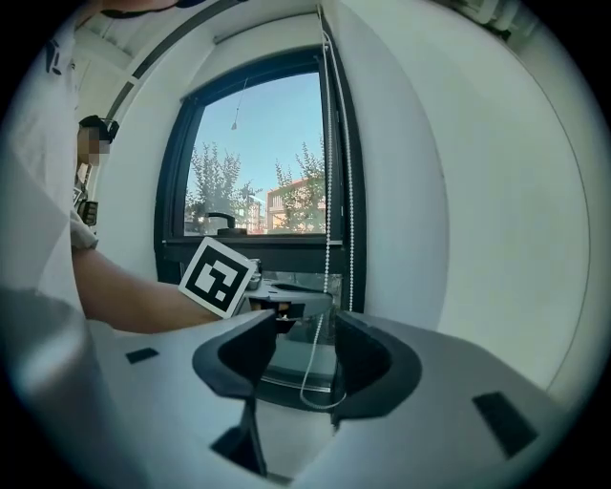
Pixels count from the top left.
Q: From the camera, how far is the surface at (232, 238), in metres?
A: about 0.385 m
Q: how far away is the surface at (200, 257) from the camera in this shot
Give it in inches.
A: about 4.9 in
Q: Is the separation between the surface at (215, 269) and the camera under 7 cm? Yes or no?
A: no
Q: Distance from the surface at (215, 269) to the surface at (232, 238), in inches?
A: about 11.3 in
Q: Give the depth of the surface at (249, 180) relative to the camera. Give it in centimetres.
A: about 43.3 cm
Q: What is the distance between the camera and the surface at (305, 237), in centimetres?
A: about 35.1 cm
